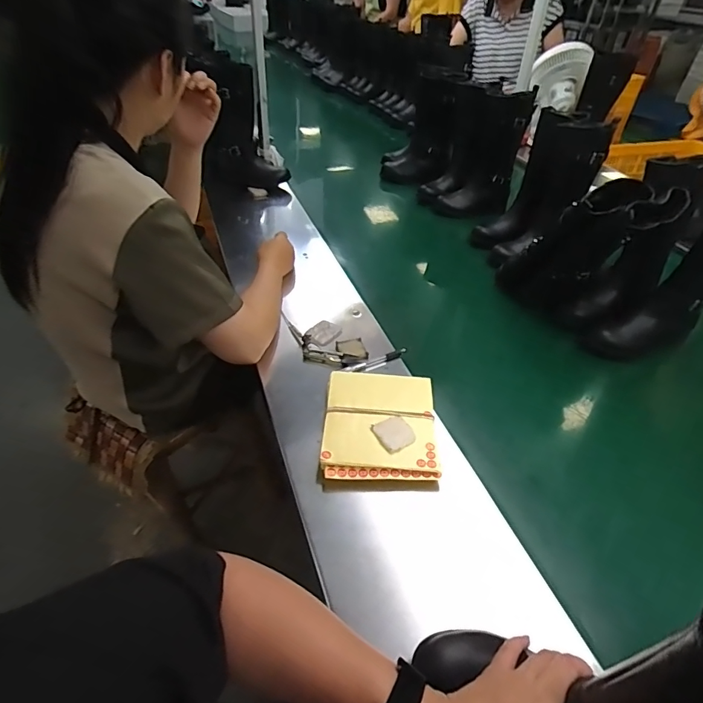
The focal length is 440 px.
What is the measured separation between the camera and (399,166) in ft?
4.588

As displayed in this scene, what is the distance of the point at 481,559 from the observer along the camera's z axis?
561 mm

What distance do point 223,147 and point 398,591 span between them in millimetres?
1167

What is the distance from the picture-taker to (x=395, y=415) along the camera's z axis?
64.0cm

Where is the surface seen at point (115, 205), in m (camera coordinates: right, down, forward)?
(-0.332, -0.205, 0.620)

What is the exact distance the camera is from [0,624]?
0.250 m

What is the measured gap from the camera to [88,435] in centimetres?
102.1

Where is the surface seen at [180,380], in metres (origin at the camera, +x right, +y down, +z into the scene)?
(-0.322, 0.055, 0.830)

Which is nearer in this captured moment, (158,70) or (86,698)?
(86,698)

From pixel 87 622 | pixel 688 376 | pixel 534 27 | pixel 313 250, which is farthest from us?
pixel 313 250

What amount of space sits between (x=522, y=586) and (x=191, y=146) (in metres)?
0.913

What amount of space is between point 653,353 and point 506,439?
416 millimetres

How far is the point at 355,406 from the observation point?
0.648 meters

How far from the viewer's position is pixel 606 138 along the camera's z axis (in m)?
0.909

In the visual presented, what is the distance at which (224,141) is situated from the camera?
120.8 centimetres

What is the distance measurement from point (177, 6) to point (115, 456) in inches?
32.18

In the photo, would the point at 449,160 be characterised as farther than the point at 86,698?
Yes

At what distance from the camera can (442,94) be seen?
1.225 meters

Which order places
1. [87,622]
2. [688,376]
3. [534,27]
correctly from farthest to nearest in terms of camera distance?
[534,27] → [688,376] → [87,622]

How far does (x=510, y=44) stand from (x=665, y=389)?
1577 mm

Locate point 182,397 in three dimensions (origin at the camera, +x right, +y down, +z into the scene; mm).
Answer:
(-328, 88, 855)

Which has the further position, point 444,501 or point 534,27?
point 534,27

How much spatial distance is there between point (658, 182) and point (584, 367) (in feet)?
1.158
